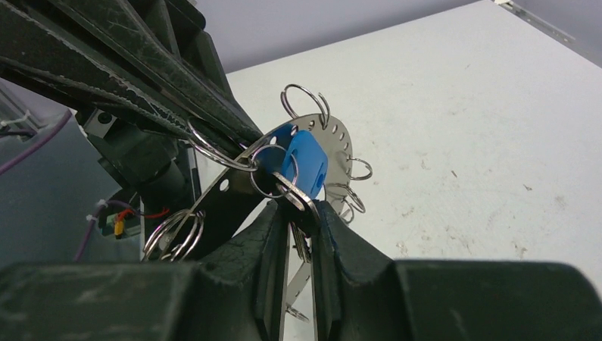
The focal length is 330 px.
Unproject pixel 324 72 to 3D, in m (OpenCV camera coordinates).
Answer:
(0.046, -0.189, 0.631)

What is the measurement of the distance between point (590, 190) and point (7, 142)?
3.076 feet

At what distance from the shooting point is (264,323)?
0.065 metres

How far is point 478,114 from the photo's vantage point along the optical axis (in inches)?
20.40

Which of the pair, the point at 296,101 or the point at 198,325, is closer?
the point at 198,325

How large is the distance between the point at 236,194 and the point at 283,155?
22 millimetres

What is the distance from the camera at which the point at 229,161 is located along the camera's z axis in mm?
108

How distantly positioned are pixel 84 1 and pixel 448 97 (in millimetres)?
557

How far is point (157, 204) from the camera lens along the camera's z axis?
45.0 cm

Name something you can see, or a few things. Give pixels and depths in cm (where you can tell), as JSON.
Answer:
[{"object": "keyring", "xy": [332, 141]}, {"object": "blue tag", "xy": [305, 163], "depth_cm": 13.5}, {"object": "silver key", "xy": [289, 189], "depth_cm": 12.2}]

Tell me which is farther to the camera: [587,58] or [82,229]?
[587,58]

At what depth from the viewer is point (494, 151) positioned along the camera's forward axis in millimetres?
469

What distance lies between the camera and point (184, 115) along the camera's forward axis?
0.342 feet

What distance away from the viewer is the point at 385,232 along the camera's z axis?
412mm

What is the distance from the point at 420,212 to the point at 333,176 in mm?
301

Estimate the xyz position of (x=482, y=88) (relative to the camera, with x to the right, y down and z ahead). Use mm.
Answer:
(313, -141, 554)

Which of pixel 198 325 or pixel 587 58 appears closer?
pixel 198 325

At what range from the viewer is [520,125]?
0.495m
